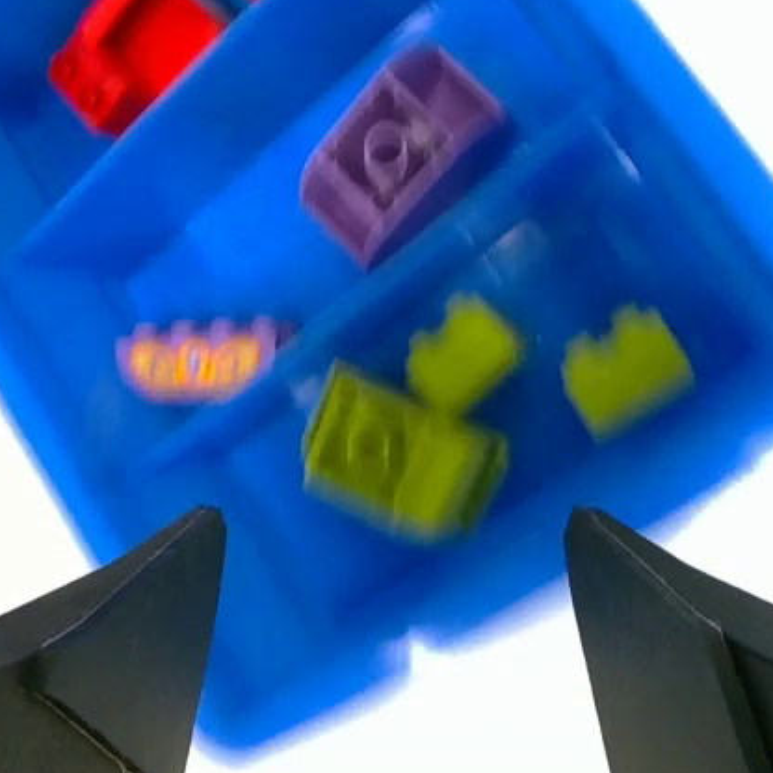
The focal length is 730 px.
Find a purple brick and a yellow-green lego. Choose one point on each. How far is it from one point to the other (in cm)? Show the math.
Purple brick: pixel (387, 171), depth ≈ 21.2 cm
Yellow-green lego: pixel (619, 376), depth ≈ 20.8 cm
Gap in the image plane ≈ 8.9 cm
Depth gap = 21.2 - 20.8 = 0.4 cm
Straight-line distance = sqrt(gap in the image plane^2 + depth gap^2) = sqrt(8.9^2 + 0.4^2) = 8.9 cm
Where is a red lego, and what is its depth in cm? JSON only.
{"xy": [147, 23], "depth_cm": 21.6}
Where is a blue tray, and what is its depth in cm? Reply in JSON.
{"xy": [56, 236], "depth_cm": 23.9}
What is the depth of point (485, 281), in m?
0.245
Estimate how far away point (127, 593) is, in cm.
9.7
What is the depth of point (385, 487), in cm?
22.1
